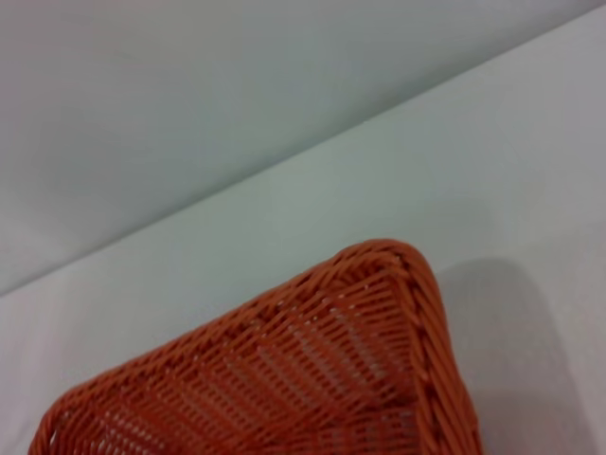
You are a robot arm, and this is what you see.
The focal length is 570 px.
**Question:** What is the range offset of the surface at (x=204, y=292) behind the surface at (x=200, y=14)?
A: 10.2 cm
B: 20.4 cm
C: 5.1 cm
D: 2.6 cm
**Answer:** A

**Question:** What is the range offset of the surface at (x=270, y=177) behind the surface at (x=53, y=87)?
A: 10.1 cm
B: 5.0 cm
C: 2.5 cm
**Answer:** A

**Question:** What is the range offset of the surface at (x=99, y=186) behind the surface at (x=546, y=410)?
A: 5.7 cm
B: 15.0 cm
C: 9.2 cm
D: 24.4 cm
**Answer:** D

